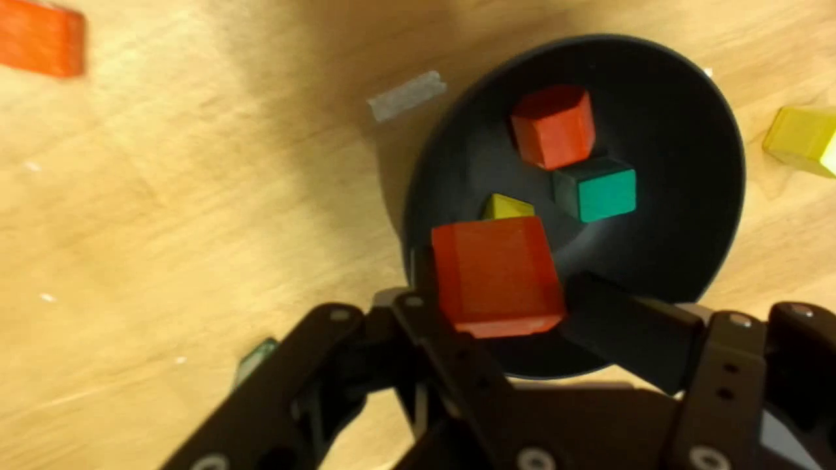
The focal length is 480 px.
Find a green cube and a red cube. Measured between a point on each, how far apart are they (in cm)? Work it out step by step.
Green cube: at (606, 195), depth ≈ 24.6 cm
Red cube: at (499, 264), depth ≈ 15.5 cm
Difference across the image ≈ 7.6 cm
Depth difference = 24.6 − 15.5 = 9.1 cm
Distance = √(difference across the image² + depth difference²) = √(7.6² + 9.1²) = 11.9 cm
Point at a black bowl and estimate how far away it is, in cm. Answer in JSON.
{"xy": [691, 228], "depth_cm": 25.8}
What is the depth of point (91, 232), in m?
0.252
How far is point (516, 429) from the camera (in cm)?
7.4
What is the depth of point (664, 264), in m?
0.271
